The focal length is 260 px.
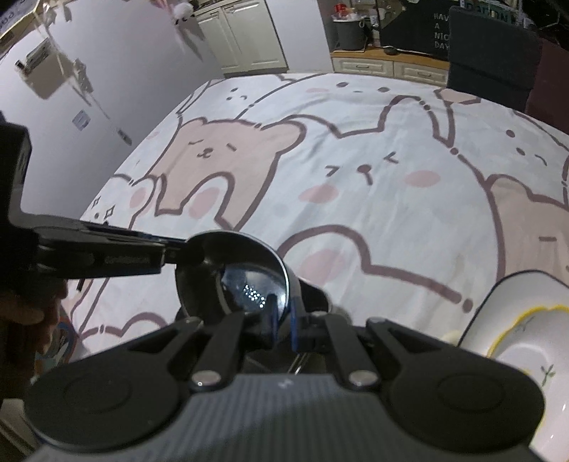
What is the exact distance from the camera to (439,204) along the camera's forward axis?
0.281m

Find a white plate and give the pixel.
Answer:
(512, 295)

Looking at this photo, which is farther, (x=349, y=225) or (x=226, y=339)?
(x=349, y=225)

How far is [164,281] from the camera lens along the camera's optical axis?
0.334 metres

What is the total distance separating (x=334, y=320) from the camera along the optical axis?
0.093 m

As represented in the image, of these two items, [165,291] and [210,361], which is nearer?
[210,361]

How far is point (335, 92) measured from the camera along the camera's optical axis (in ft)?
1.498

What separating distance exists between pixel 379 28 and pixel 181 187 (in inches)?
78.27

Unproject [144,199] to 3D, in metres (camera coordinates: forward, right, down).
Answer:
(0.444, -0.264, -0.079)

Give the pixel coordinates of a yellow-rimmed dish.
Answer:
[526,341]

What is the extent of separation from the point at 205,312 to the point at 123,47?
1.014 m

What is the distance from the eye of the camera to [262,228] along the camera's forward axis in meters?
0.331

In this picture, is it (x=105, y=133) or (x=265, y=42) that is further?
(x=265, y=42)

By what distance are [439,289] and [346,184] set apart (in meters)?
0.176

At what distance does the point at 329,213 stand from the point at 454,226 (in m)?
0.154

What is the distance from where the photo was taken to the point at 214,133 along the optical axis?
0.490 meters

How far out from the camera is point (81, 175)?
69.7 cm

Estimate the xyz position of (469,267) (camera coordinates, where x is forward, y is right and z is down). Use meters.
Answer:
(0.234, 0.198, 0.028)

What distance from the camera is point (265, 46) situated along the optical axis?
1.909 meters
